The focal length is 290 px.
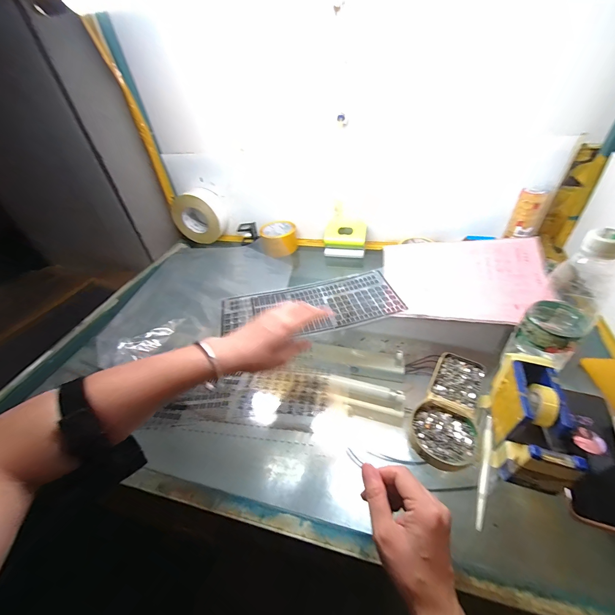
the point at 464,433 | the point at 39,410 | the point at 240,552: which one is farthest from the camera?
the point at 240,552

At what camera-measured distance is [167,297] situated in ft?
2.124

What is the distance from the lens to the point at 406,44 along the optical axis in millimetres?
636

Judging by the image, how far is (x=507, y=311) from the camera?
1.720ft

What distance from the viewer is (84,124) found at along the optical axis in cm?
81.6

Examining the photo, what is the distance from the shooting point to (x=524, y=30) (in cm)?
56.7

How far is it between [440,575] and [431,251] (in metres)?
0.583

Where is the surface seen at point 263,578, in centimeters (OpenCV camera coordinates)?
(-7.8, 48.1, 51.0)

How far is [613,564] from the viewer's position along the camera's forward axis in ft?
1.346

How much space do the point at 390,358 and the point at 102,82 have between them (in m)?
1.116

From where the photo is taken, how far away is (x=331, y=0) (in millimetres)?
601

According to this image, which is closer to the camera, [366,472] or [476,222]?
[366,472]

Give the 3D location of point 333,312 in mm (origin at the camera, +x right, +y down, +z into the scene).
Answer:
(51, 10, 568)

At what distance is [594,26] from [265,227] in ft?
2.434

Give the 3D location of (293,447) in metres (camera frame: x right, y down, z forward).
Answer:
(-0.027, 0.275, 0.563)

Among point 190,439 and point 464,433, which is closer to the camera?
point 464,433

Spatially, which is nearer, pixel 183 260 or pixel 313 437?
pixel 313 437

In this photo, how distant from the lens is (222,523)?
529 millimetres

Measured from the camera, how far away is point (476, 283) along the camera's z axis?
1.929 feet

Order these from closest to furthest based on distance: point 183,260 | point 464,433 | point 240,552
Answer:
point 464,433 → point 240,552 → point 183,260

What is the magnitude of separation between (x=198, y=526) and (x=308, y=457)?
8.80 inches

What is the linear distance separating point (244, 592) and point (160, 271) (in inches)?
28.12

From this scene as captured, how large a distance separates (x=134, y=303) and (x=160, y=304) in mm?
78
